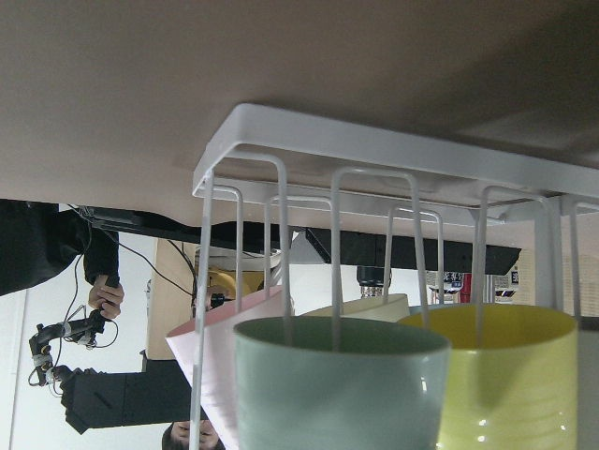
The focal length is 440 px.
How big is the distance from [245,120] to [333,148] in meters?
0.034

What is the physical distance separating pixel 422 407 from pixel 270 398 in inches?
1.74

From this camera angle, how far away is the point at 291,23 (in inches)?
4.08

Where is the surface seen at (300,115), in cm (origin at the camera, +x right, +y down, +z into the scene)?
(0.0, -4.1, 16.0)

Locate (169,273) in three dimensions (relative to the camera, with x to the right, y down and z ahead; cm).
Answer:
(-32.7, 11.5, 109.6)

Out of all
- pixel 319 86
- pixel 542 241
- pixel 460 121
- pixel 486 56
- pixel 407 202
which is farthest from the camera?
pixel 407 202

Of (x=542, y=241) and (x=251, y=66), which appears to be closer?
(x=251, y=66)

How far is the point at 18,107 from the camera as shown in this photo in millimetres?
171

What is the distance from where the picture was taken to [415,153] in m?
0.177

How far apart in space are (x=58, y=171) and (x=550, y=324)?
303 mm

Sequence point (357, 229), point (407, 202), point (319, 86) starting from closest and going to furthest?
point (319, 86) → point (407, 202) → point (357, 229)

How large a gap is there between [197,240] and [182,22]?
1.539ft

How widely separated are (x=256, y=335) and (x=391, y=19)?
4.57 inches

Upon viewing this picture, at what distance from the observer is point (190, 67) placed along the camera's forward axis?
5.10 inches

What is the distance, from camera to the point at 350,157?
16.6 cm

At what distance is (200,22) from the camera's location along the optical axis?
10.5 centimetres

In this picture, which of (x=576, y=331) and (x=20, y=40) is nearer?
(x=20, y=40)

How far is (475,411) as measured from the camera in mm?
162

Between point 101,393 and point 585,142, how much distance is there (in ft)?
3.647

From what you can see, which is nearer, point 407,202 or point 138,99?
point 138,99

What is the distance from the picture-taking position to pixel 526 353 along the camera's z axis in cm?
15.6

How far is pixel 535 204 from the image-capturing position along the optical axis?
0.992 feet

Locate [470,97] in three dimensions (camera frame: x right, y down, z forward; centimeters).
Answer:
(5.5, -4.2, 14.0)
